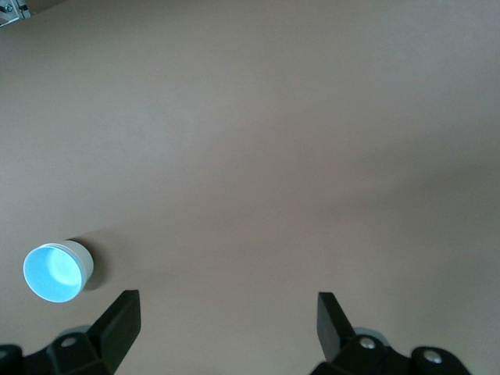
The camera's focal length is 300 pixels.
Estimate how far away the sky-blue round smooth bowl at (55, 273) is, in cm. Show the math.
True size: about 12.2 cm
Edges: (31, 251), (75, 295)
Size in the image = sqrt((75 - 31)^2 + (295 - 251)^2) = 62 px
Distance = focal length * true size / size in the image = 300 * 12.2 / 62 = 59.0 cm
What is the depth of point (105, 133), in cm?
57.9
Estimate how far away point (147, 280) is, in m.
0.636
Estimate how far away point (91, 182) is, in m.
0.603
